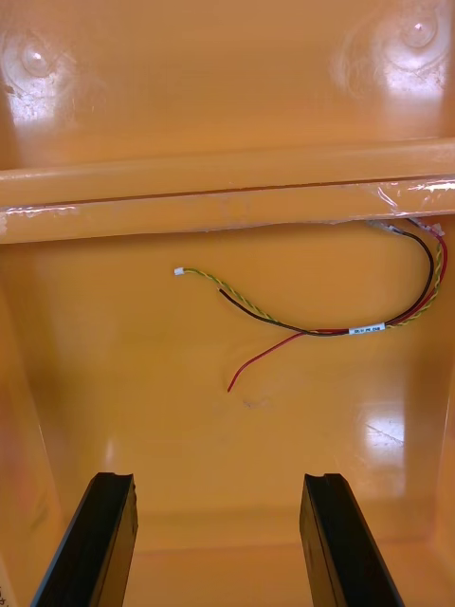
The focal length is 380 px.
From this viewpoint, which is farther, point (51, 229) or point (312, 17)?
point (312, 17)

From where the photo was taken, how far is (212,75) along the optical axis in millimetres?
206

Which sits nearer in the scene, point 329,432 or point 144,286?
point 144,286

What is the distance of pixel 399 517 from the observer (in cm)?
30.5

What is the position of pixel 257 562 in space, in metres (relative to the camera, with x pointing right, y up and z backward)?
(0.031, -0.214, -0.305)

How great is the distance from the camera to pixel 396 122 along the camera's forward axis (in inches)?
8.45

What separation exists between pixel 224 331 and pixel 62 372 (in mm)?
117

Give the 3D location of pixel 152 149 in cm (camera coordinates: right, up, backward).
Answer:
(-3.9, 9.0, -21.7)

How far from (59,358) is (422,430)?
0.271 meters

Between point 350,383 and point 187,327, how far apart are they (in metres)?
0.123

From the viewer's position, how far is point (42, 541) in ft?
0.909

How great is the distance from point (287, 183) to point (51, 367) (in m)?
0.201

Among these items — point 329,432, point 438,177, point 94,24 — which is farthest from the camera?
point 329,432

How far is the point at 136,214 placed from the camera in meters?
0.167

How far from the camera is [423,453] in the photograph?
286 mm

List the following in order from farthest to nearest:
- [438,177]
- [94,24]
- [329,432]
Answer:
1. [329,432]
2. [94,24]
3. [438,177]

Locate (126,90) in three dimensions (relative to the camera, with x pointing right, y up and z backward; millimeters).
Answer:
(-52, 119, -208)

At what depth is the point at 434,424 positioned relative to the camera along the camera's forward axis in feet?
0.913

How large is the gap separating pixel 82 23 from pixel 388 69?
0.168m

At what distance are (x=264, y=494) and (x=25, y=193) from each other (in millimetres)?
269

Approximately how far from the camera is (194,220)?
168mm

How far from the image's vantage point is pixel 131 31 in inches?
7.82

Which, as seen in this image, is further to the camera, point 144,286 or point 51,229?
point 144,286
